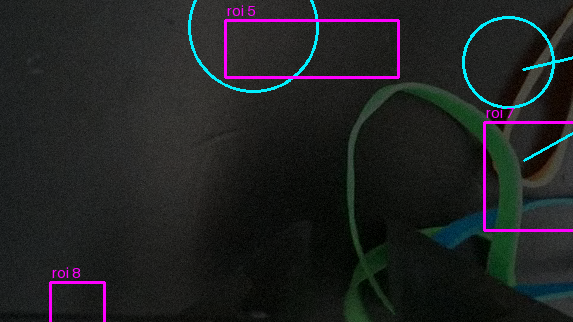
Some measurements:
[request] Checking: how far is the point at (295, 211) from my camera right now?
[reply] 9.8 cm.
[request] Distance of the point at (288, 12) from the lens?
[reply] 9.5 cm.
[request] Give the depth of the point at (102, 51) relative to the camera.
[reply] 9.4 cm.
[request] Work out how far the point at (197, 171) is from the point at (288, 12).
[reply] 4.4 cm.
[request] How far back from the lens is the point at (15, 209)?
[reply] 9.5 cm.
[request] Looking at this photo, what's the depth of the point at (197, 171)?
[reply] 9.6 cm.
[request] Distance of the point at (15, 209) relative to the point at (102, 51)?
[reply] 4.4 cm.
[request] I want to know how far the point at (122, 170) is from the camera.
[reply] 9.6 cm.
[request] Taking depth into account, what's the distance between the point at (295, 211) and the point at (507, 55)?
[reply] 6.7 cm.
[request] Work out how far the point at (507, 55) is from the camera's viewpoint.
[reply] 9.7 cm.
